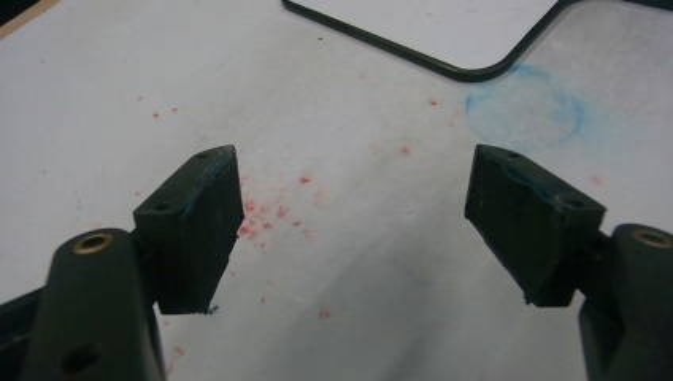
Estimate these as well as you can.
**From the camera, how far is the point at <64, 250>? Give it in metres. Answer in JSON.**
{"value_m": 0.071}

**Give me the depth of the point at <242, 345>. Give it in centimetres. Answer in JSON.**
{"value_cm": 12.3}

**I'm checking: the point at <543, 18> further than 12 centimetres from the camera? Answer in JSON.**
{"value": true}

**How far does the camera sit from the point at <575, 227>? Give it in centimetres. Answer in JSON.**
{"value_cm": 7.1}

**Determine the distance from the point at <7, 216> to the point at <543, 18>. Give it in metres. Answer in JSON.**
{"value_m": 0.294}

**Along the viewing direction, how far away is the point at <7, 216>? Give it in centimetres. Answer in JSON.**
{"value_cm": 18.6}

